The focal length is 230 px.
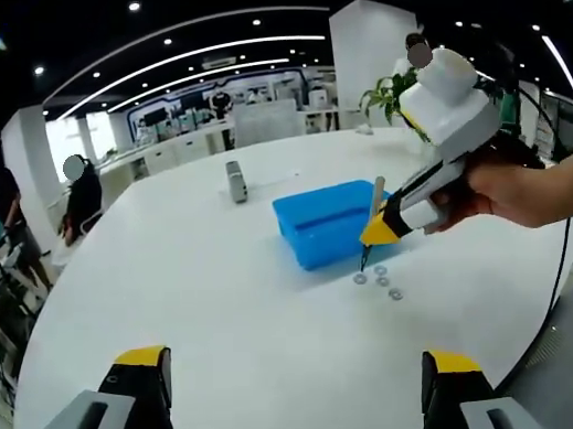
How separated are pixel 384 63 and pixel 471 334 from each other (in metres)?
3.499

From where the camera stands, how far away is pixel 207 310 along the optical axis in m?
0.249

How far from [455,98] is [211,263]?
346 millimetres

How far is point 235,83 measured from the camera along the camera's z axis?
15.310 feet

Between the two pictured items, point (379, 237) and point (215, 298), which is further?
point (215, 298)

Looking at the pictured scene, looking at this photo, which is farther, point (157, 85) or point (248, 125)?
point (157, 85)

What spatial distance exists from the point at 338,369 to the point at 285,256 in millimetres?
177

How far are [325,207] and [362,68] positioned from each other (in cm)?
342.1

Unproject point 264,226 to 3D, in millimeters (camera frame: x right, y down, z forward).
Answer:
(-38, 21, 397)

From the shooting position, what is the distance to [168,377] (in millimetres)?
76

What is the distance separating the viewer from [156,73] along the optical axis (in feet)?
13.010

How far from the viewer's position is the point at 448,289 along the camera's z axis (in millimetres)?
215

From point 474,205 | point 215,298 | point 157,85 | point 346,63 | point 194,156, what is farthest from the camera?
point 157,85

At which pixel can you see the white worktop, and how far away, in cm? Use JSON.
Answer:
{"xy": [232, 306], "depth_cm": 25.1}

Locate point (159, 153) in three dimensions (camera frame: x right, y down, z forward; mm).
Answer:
(-1437, -718, 2308)

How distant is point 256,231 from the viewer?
0.390 m

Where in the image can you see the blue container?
(325,224)

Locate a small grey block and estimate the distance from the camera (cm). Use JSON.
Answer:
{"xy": [234, 182], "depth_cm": 47.2}

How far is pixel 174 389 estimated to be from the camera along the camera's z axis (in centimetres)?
15.8

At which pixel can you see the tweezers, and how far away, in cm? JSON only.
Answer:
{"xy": [363, 261], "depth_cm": 26.5}

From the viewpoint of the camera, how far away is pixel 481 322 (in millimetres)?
162
